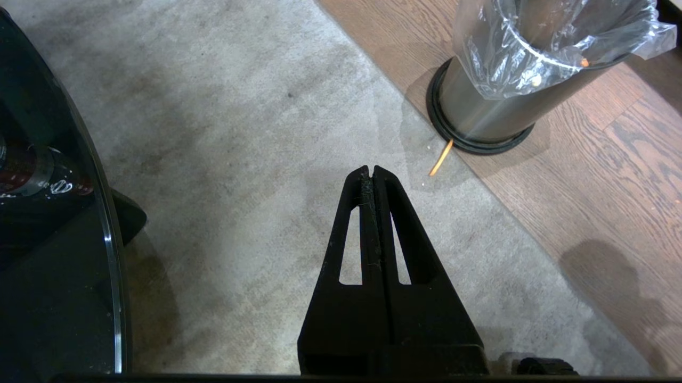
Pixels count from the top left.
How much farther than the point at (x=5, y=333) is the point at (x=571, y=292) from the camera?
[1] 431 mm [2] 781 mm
[1] 431 mm

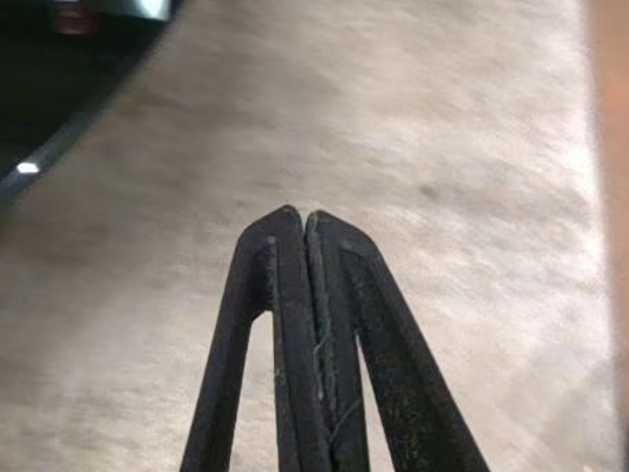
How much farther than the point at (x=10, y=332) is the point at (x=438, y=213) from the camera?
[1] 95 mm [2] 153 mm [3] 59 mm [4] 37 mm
[2] 153 mm

